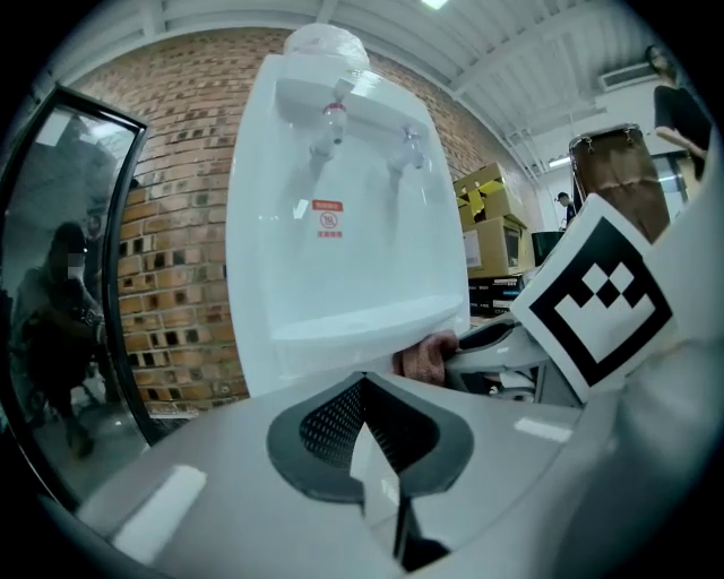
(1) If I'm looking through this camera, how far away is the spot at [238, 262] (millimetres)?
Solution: 111mm
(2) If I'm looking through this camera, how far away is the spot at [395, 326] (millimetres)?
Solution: 133mm
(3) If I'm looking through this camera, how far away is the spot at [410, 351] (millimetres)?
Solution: 152mm
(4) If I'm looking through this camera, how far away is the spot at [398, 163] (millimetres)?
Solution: 208mm
